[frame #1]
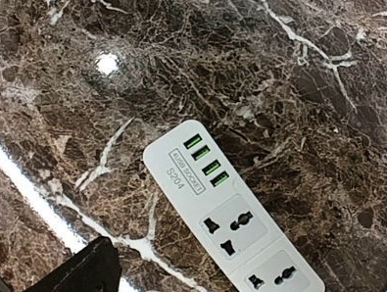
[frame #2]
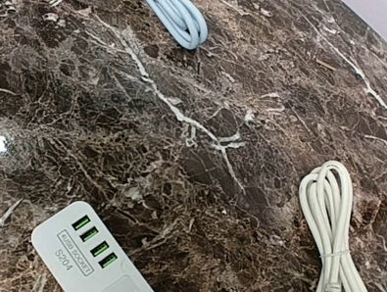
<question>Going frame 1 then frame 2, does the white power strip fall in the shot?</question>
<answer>yes</answer>
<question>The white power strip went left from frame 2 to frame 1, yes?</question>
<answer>no</answer>
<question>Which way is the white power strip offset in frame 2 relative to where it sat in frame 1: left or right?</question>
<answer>left</answer>
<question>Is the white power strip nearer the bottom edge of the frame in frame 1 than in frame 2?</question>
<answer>no</answer>
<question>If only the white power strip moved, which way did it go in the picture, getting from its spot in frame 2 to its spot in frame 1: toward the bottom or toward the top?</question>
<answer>toward the top</answer>
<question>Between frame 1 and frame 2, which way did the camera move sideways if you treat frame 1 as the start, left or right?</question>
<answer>right</answer>
